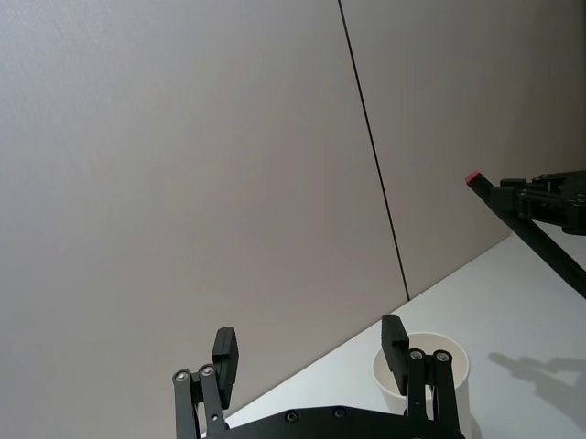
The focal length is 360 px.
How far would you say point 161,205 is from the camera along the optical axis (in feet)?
1.364

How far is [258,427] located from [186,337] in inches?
14.29

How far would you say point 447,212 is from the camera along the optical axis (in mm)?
622

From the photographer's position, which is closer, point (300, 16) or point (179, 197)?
point (179, 197)

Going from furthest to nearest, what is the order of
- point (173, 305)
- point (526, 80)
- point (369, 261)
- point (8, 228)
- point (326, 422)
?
point (526, 80)
point (369, 261)
point (173, 305)
point (8, 228)
point (326, 422)

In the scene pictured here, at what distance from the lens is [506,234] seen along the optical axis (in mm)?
703

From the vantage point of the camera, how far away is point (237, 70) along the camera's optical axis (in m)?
0.433

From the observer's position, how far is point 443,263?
2.091 feet

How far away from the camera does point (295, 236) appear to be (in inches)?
19.65

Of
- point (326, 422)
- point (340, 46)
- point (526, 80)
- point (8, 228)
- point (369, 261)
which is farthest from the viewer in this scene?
point (526, 80)

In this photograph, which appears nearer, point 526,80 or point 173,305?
point 173,305

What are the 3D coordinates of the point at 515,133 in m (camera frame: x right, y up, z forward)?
(0.410, 0.149, 0.665)

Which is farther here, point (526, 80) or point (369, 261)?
point (526, 80)

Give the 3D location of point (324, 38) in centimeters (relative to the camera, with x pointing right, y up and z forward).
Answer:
(4.0, 23.2, 47.6)

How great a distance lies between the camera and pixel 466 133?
2.010 feet

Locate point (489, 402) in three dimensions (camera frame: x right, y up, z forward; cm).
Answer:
(21.6, -21.0, 39.7)

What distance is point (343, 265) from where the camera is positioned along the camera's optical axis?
543 millimetres

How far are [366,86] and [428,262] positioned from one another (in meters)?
0.313

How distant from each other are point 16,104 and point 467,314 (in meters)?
0.613

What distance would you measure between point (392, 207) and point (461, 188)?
0.511 feet

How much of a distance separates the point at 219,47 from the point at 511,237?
2.070ft

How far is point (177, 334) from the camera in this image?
0.445 metres

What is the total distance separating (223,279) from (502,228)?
548mm
